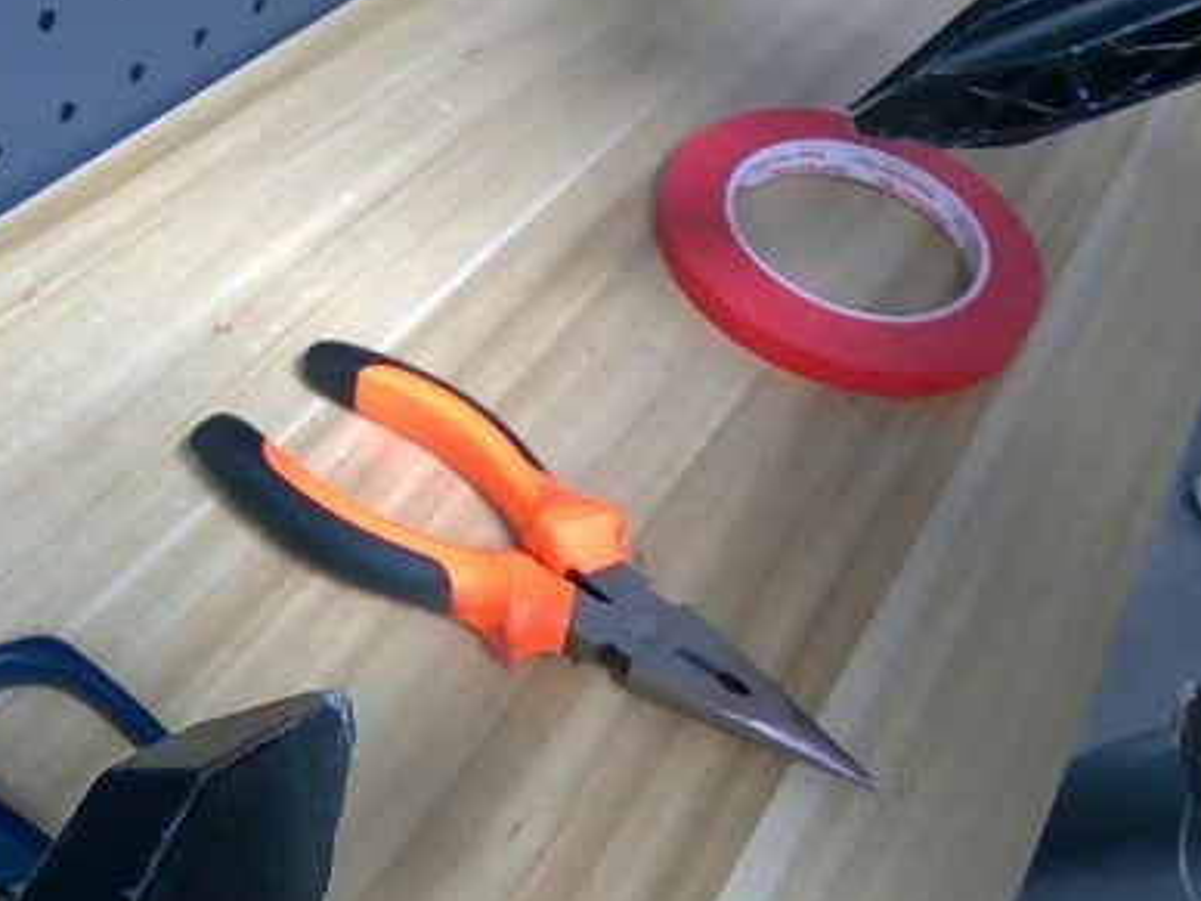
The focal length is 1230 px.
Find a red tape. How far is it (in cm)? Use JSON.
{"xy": [936, 354], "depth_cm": 33.3}
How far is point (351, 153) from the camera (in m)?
0.344
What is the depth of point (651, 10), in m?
0.413
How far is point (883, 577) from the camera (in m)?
0.299
